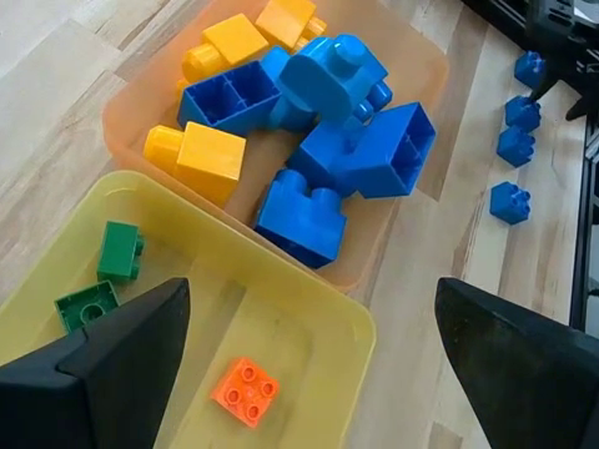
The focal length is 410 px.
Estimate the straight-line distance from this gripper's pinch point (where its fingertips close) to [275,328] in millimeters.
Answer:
193

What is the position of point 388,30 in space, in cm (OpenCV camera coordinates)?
(8.4, -18.4, 38.9)

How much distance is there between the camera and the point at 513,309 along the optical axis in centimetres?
8.7

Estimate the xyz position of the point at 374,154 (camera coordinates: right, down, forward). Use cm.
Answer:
(5.2, -4.9, 28.2)

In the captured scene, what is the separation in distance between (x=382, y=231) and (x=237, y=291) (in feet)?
0.446

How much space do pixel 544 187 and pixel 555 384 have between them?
18.79 inches

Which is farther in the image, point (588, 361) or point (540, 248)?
point (540, 248)

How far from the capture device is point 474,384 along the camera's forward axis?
0.298ft

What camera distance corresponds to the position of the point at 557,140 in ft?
1.700

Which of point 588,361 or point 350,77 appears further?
point 350,77

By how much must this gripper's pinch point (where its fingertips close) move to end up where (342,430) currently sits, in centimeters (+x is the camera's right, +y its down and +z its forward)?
(2.0, 9.7, 11.9)

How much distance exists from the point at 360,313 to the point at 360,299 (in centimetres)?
8.0

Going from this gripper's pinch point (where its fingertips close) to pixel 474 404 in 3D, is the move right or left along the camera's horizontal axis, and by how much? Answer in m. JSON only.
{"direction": "right", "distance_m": 0.035}

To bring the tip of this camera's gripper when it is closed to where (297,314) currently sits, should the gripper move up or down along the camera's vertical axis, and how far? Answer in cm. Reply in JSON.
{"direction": "down", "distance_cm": 4.6}

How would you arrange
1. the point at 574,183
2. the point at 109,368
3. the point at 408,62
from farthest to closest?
1. the point at 574,183
2. the point at 408,62
3. the point at 109,368

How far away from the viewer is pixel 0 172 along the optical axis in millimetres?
251

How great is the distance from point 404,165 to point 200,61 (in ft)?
0.515

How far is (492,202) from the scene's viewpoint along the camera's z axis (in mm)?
426

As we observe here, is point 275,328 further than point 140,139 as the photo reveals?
Yes

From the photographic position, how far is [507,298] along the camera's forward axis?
0.397 meters

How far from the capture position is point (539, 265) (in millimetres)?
430

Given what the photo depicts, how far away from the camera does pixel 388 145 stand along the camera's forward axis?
277mm

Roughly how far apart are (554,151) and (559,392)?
20.80 inches

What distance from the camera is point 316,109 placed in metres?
0.325

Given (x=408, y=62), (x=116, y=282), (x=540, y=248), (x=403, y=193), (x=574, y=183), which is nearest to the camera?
(x=116, y=282)

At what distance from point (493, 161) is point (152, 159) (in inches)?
14.61

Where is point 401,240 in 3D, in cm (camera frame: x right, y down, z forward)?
(9.0, 1.4, 36.7)
